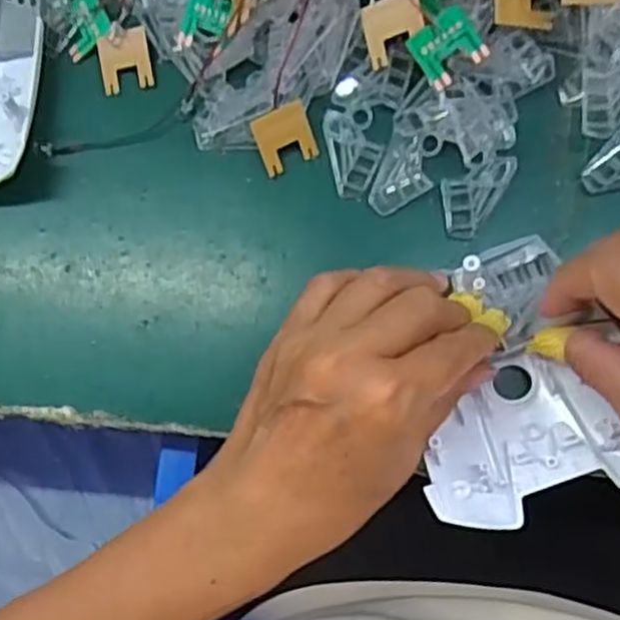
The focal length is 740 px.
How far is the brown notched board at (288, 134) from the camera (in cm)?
33.7
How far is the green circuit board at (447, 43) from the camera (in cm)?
30.6
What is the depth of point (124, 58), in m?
0.350
